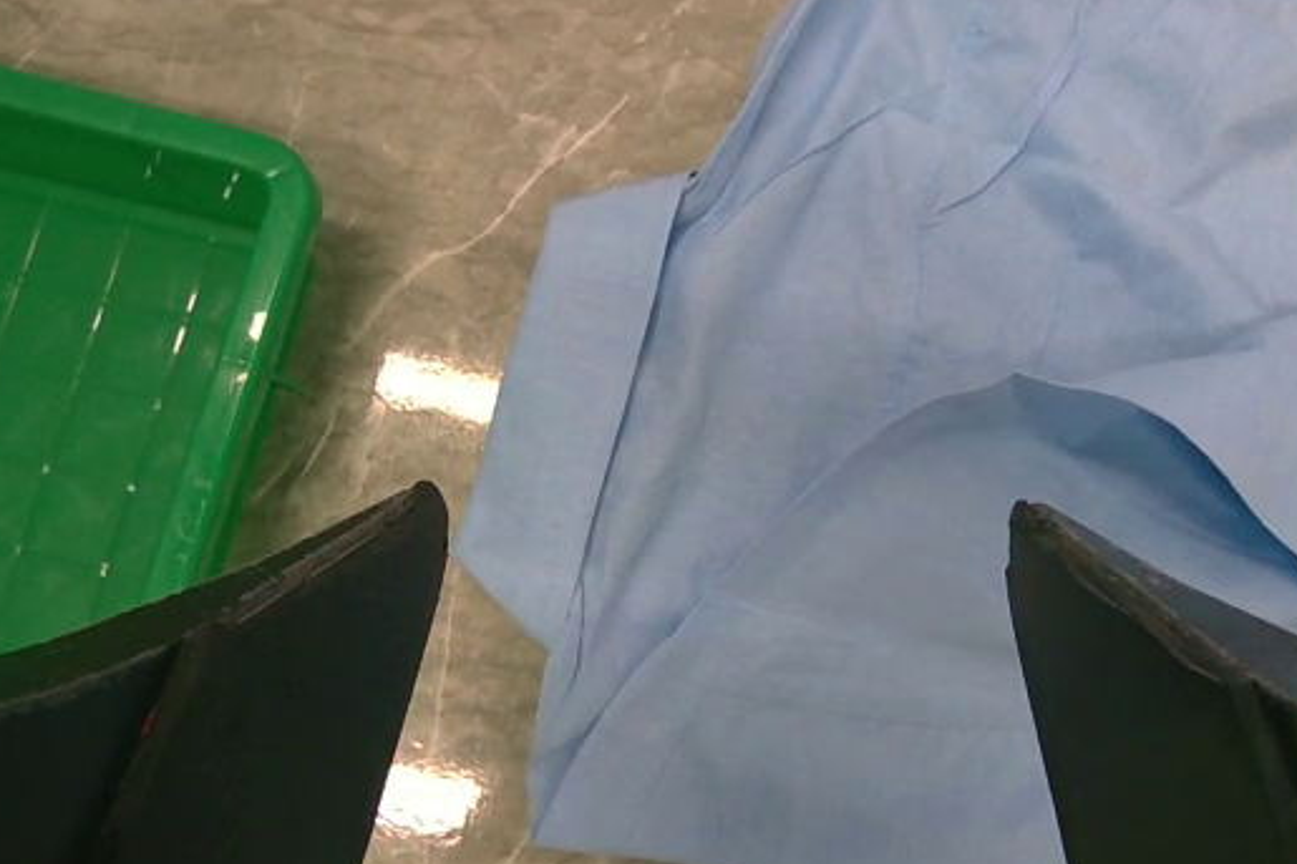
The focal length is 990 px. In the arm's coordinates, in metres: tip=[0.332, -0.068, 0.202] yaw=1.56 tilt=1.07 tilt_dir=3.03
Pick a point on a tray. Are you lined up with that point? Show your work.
Tray: pixel (137, 238)
Going straight down, the gripper lands at: (639, 551)
Offset right in the picture ~ -0.168 m
Offset up in the picture ~ 0.097 m
Picture right, in the arm's axes = (cos(yaw), sin(yaw)) = (cos(1.56), sin(1.56)) = (0.011, 1.000)
Picture up, in the arm's axes = (-sin(yaw), cos(yaw)) = (-1.000, 0.011)
Move = offset right * picture right + offset up * picture up = -0.168 * (0.011, 1.000) + 0.097 * (-1.000, 0.011) = (-0.099, -0.167) m
Target = tip + move = (0.332, -0.068) + (-0.099, -0.167) = (0.233, -0.235) m
Distance to move = sqrt((-0.099)**2 + (-0.167)**2) = 0.194 m
Lined up (within 0.02 m)? 0.194 >= 0.02, so no
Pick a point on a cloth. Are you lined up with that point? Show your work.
Cloth: pixel (1132, 200)
Going straight down, the gripper lands at: (639, 551)
Offset right in the picture ~ 0.184 m
Offset up in the picture ~ 0.137 m
Picture right, in the arm's axes = (cos(yaw), sin(yaw)) = (cos(1.56), sin(1.56)) = (0.011, 1.000)
Picture up, in the arm's axes = (-sin(yaw), cos(yaw)) = (-1.000, 0.011)
Move = offset right * picture right + offset up * picture up = 0.184 * (0.011, 1.000) + 0.137 * (-1.000, 0.011) = (-0.135, 0.186) m
Target = tip + move = (0.332, -0.068) + (-0.135, 0.186) = (0.197, 0.118) m
Distance to move = sqrt((-0.135)**2 + 0.186**2) = 0.230 m
Lined up (within 0.02 m)? 0.230 >= 0.02, so no
